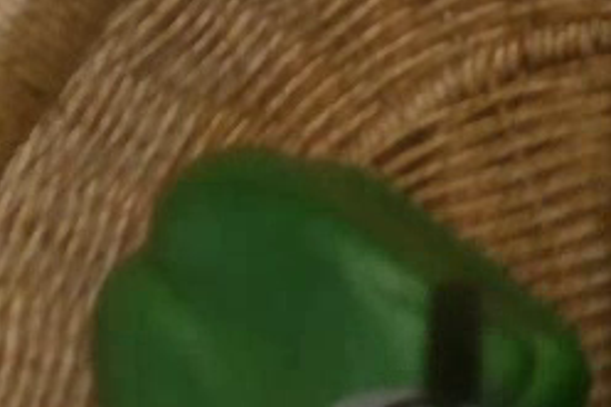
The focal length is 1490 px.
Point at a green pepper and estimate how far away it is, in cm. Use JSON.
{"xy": [272, 297], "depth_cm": 23.7}
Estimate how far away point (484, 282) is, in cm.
26.4
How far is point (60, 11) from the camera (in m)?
0.264
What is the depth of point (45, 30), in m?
0.264
